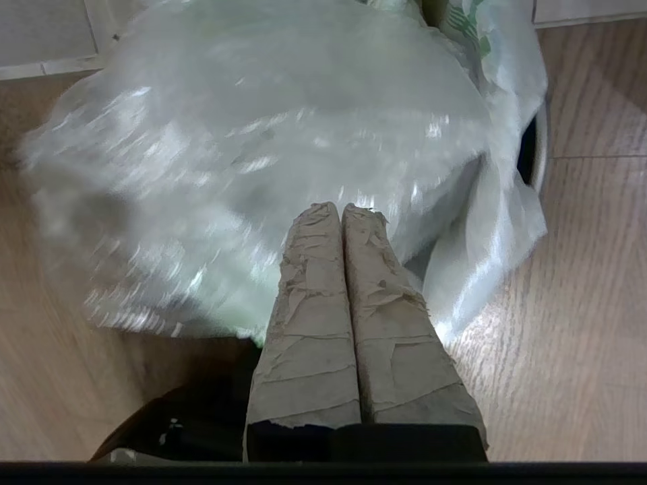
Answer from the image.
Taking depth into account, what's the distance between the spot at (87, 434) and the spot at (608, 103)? approx 117.0 centimeters
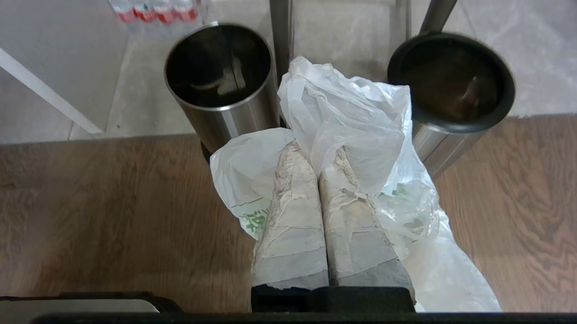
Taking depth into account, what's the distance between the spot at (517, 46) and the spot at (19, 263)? approx 149.2 centimeters
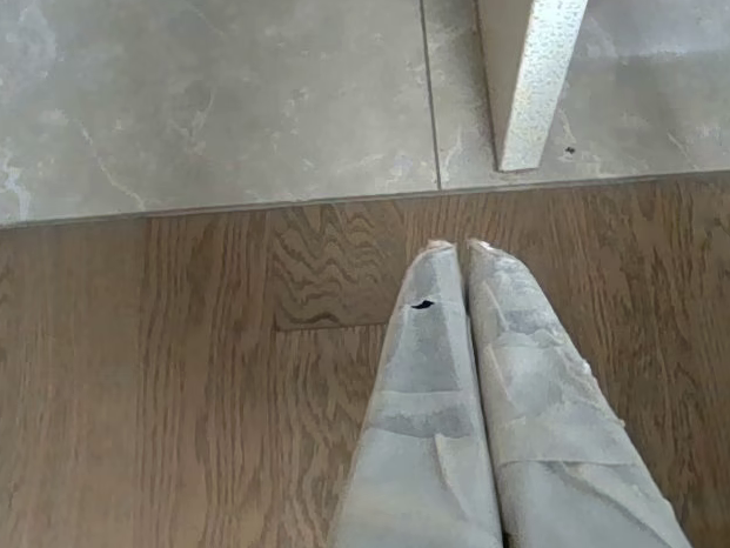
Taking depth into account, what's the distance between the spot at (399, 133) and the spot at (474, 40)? approx 14.3 centimeters
